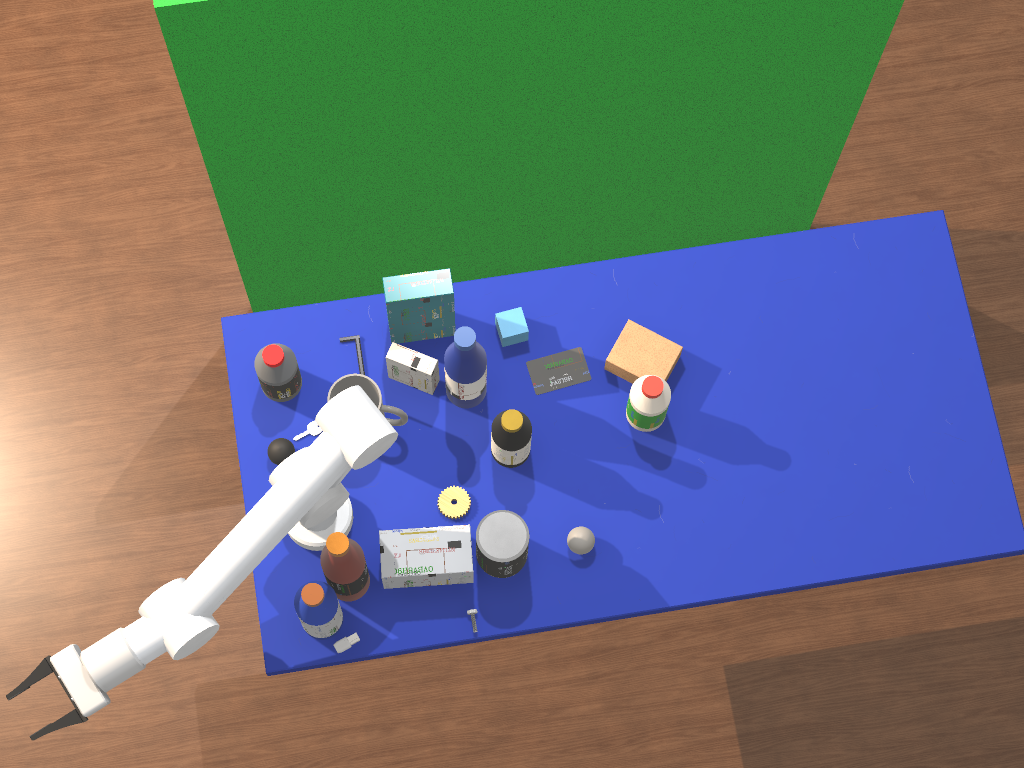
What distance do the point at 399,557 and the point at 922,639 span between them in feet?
4.48

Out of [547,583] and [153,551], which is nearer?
[547,583]

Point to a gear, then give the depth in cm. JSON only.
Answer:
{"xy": [450, 497], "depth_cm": 280.4}

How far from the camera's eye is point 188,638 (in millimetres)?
2588

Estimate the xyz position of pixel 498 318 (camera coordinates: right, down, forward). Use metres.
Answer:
(-0.020, -0.096, 2.858)

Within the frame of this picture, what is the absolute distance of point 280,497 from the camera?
2.56 metres

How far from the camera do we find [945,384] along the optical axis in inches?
113.34

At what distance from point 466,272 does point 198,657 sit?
90.4cm

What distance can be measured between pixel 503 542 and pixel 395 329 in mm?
366

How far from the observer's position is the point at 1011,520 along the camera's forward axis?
2816 millimetres

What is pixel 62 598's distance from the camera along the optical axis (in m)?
3.68

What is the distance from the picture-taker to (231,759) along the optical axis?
11.781 feet

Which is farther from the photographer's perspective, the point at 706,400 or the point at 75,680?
the point at 706,400

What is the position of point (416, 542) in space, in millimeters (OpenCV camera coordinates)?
(-133, 221, 2718)

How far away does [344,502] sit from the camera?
2.66 m

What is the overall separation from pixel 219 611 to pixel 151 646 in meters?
1.08

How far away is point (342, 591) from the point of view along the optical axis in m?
2.70

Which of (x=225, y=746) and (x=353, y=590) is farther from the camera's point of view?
(x=225, y=746)
